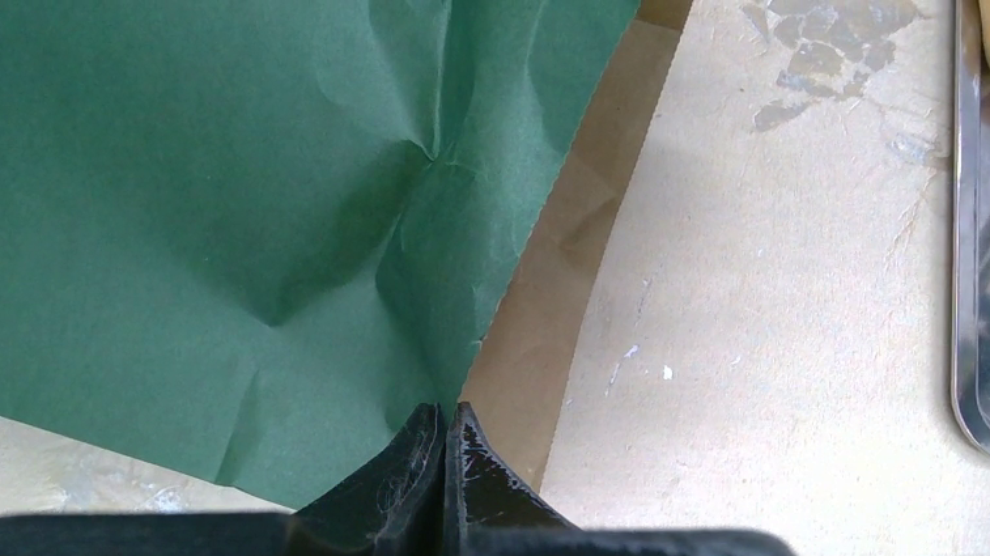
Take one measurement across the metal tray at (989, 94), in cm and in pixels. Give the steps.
Real size: about 20.6 cm
Edge pixels: (987, 67), (987, 450)
Apparent size = 450 - 67 = 383 px
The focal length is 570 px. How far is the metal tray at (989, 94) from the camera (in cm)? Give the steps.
Depth = focal length * real size / apparent size = 570 * 20.6 / 383 = 30.7 cm
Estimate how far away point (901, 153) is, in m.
0.303
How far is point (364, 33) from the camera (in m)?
0.234
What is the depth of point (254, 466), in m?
0.273
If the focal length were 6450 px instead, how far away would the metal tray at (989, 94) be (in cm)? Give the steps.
Depth = focal length * real size / apparent size = 6450 * 20.6 / 383 = 346.9 cm
